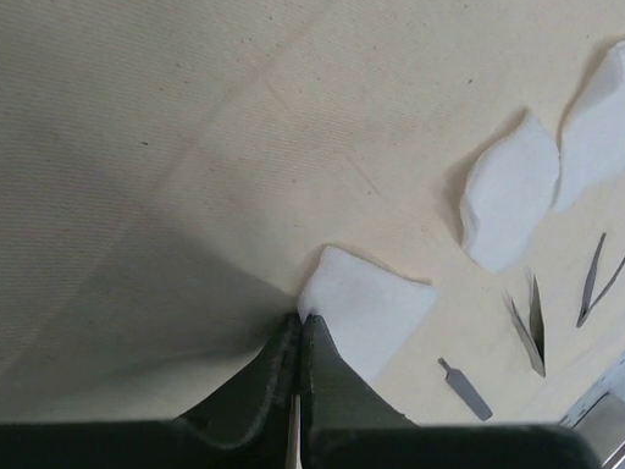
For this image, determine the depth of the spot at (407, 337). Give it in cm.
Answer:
Approximately 18.8 cm.
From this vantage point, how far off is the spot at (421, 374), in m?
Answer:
Approximately 0.218 m.
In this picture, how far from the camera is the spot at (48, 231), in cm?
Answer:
Approximately 9.1 cm.
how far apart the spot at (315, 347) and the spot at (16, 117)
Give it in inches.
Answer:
Approximately 3.0 in.
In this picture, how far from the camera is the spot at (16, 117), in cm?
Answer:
Approximately 7.9 cm.
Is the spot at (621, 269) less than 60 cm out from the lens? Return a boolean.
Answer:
True
